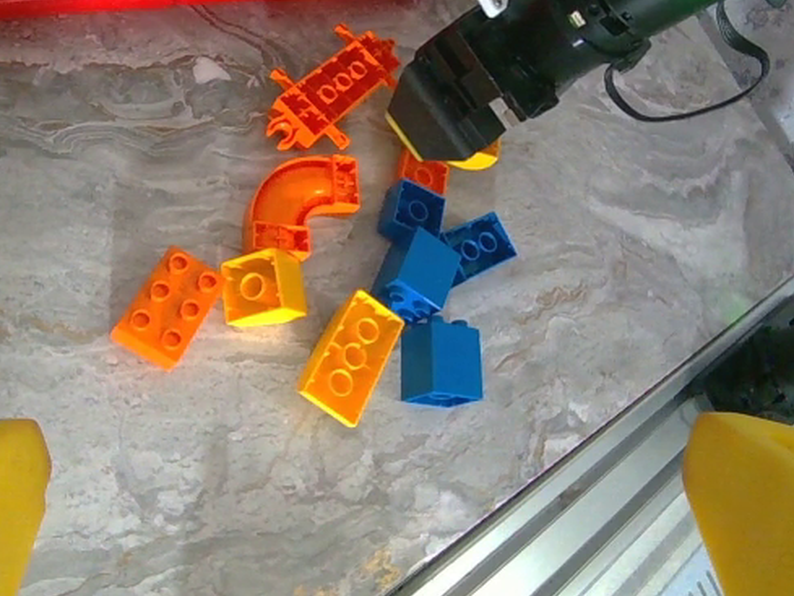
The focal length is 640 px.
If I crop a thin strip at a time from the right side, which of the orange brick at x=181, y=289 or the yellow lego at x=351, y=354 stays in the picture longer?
the orange brick
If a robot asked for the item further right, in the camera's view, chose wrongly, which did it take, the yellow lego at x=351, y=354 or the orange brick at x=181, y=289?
the orange brick
